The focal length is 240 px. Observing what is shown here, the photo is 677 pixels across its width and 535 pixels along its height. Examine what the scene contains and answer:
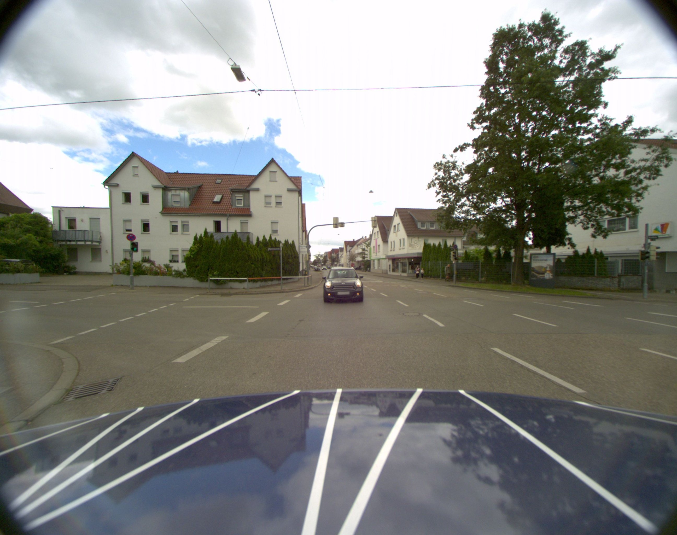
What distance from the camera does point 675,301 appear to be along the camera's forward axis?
13.4m

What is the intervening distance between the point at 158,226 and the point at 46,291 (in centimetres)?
1289

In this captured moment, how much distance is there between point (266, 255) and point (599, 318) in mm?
17130

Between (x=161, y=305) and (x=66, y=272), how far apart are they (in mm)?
21046

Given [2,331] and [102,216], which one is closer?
[2,331]

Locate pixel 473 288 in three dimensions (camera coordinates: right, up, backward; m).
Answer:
(10.26, -1.38, -18.29)

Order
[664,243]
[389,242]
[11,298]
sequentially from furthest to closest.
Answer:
[389,242] → [664,243] → [11,298]

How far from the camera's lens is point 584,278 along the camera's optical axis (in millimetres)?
17865

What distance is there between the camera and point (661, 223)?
1777 centimetres

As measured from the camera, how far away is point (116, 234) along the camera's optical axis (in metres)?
23.6

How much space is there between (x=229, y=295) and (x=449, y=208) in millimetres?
15344

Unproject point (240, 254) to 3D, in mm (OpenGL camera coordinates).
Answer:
(-6308, 982, -15132)

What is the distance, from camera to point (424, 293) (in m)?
14.6

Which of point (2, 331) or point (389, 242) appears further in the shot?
point (389, 242)

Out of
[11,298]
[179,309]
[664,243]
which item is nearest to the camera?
[179,309]

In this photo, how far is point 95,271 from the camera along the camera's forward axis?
23.7 metres

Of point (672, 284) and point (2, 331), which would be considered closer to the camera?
point (2, 331)

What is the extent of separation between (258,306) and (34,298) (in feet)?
32.9

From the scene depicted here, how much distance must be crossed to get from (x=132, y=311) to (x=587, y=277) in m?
27.9

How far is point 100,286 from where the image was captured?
15.0m

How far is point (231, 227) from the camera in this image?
81.5 feet

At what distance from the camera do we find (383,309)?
9.04 meters

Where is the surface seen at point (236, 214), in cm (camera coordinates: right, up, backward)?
(-1066, 575, -2455)
